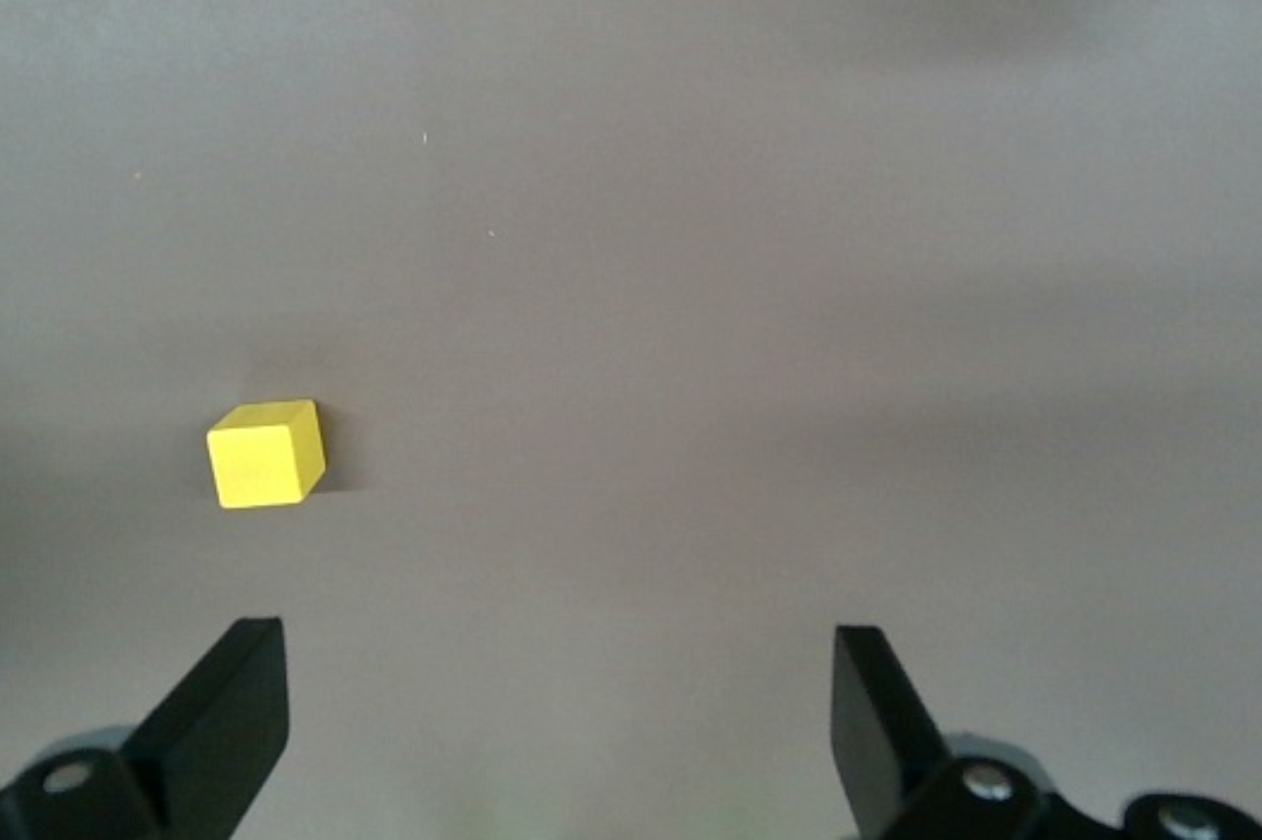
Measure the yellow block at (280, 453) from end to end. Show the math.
Physical size ≈ 6.3 cm
Edges: (212, 460), (322, 449)
Size in the image = √((322 - 212)² + (460 - 449)²) = 111 px
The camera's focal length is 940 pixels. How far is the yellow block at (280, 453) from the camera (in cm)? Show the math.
Distance from the camera = focal length · physical size / size in the image = 940 · 6.3 / 111 = 53.4 cm
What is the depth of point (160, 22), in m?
0.534
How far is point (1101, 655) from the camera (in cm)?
63.0
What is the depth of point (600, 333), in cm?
57.7
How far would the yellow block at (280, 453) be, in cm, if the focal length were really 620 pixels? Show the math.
Distance from the camera = focal length · physical size / size in the image = 620 · 6.3 / 111 = 35.2 cm
